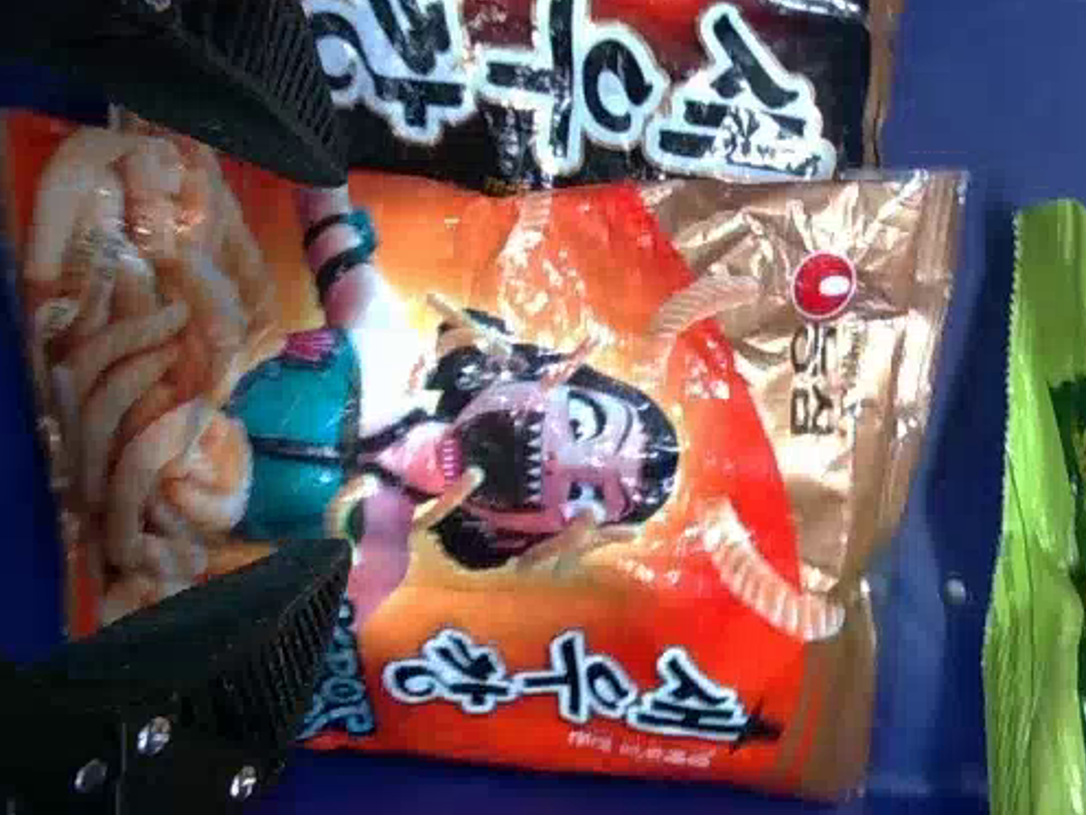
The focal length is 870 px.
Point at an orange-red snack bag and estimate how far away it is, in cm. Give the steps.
Pixel: (607, 423)
Endpoints: (49, 431), (905, 487)
Size in the image = √((905 - 49)² + (487 - 431)²) = 858 px
Real size ≈ 20.6 cm
Depth = focal length × real size / size in the image = 870 × 20.6 / 858 = 20.9 cm
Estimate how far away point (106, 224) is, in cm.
20.1
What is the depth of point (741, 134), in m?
0.21
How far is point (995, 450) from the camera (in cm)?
24.8
